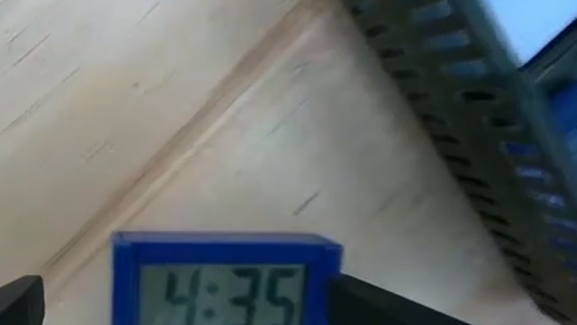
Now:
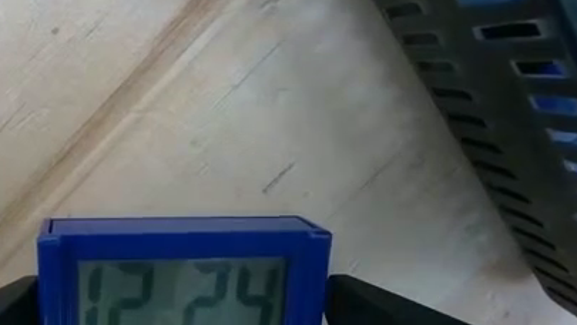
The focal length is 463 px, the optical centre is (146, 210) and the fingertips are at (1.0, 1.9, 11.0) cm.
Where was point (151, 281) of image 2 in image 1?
[198, 282]
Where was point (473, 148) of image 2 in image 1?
[465, 183]
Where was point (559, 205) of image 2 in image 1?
[529, 226]
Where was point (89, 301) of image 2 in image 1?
[149, 297]
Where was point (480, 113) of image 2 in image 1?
[467, 155]
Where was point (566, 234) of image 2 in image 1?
[542, 252]
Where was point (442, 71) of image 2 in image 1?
[437, 122]
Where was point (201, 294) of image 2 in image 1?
[238, 294]
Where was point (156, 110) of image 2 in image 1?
[210, 146]
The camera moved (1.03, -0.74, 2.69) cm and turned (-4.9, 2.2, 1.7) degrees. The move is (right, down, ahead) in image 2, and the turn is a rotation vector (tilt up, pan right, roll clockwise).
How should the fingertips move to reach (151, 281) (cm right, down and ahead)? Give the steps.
In image 1: (198, 282)
Lens distortion: small
With the camera's turn undone = (198, 282) rotated by (4.9, -2.2, -1.7) degrees = (181, 240)
Shift in y = 240 − 281 = -41 px
Pixels from centre = 240 − 210 = 30 px
Depth = (focal length × move down − pixels from centre × move ahead) ÷ shift = (463 × (-0.74) − 30 × 2.69) ÷ (-41) = (-342.62 − 80.7) ÷ (-41) = -423.32 ÷ (-41) = 10.3 cm
Right of the camera = (x − centre x) × depth ÷ focal length = (151 − 146) × 10.3 ÷ 463 = 0.1 cm
Down from the camera = (y − centre y) × depth ÷ focal length = (281 − 210) × 10.3 ÷ 463 = 1.6 cm
Offset = (right, down, depth) − fingertips = (0.1, 1.6, 10.3) − (1.0, 1.9, 11.0) = (-0.9, -0.3, -0.7) cm
Is that point where the fingertips would close? yes
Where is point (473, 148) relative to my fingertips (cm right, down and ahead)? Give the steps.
In image 1: (465, 183)
Lens distortion: small
With the camera's turn undone = (465, 183) rotated by (4.9, -2.2, -1.7) degrees = (441, 135)
Shift in x = 441 − 473 = -32 px
Pixels from centre = 441 − 146 = 295 px
Depth = (focal length × move right − pixels from centre × move ahead) ÷ shift = (463 × 1.03 − 295 × 2.69) ÷ (-32) = (476.89 − 793.55) ÷ (-32) = -316.66 ÷ (-32) = 9.9 cm
Right of the camera = (x − centre x) × depth ÷ focal length = (473 − 146) × 9.9 ÷ 463 = 7.0 cm
Down from the camera = (y − centre y) × depth ÷ focal length = (148 − 210) × 9.9 ÷ 463 = -1.3 cm
Offset = (right, down, depth) − fingertips = (7.0, -1.3, 9.9) − (1.0, 1.9, 11.0) = (6.0, -3.2, -1.1) cm
Is that point where the fingertips would close? no
